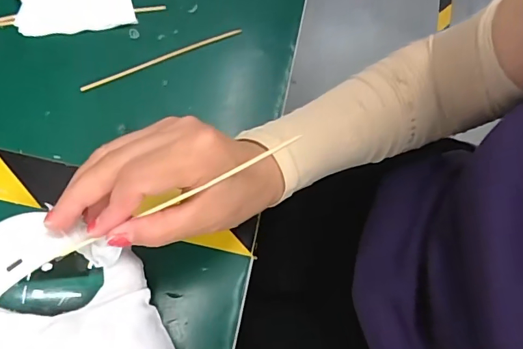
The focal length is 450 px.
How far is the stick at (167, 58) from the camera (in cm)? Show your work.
Edge pixels: (79, 90), (240, 29)
Real size ≈ 14.1 cm
Size in pixels = sqrt((240 - 79)^2 + (90 - 29)^2) = 172 px
Depth = focal length * real size / size in pixels = 450 * 14.1 / 172 = 36.9 cm
